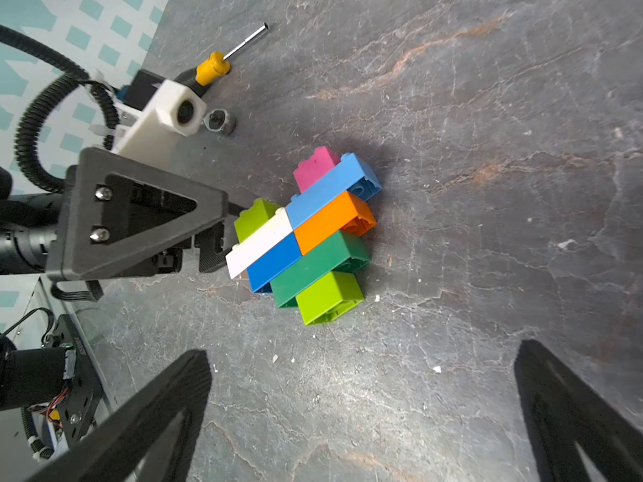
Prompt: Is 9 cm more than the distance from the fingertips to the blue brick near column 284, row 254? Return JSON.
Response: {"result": false}

